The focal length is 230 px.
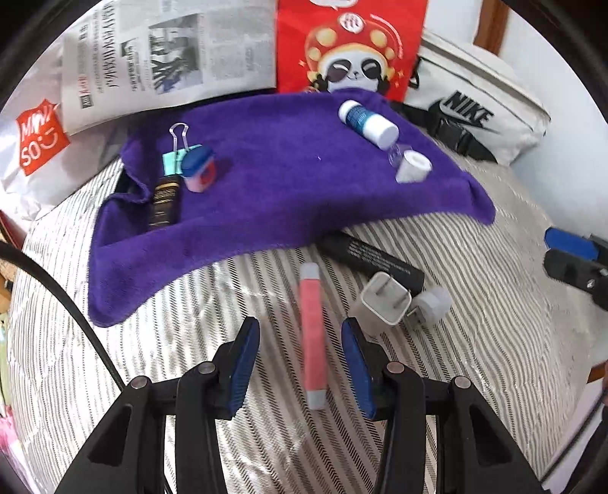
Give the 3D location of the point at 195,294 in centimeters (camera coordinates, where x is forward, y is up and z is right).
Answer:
(14.7, -2.1, -7.0)

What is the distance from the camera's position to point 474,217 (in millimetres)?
202

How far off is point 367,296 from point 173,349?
0.124 m

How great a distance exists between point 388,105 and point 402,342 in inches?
12.21

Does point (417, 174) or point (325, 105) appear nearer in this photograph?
point (417, 174)

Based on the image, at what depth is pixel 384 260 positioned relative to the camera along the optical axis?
6.15 inches

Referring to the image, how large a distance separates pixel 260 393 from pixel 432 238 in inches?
7.25

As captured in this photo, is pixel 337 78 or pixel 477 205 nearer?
pixel 477 205

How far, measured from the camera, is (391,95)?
0.295 metres

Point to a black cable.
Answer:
(68, 304)

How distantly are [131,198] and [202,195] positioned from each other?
0.066 m

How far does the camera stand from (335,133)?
0.253 m

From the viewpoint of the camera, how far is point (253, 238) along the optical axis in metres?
0.151

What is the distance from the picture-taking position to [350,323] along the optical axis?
10.7 centimetres

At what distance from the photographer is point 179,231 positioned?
129 millimetres

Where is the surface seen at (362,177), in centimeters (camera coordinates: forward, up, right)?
(21.1, 8.3, 6.1)

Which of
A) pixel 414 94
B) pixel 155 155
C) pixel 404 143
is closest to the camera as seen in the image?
pixel 155 155

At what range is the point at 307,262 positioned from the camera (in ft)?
0.490
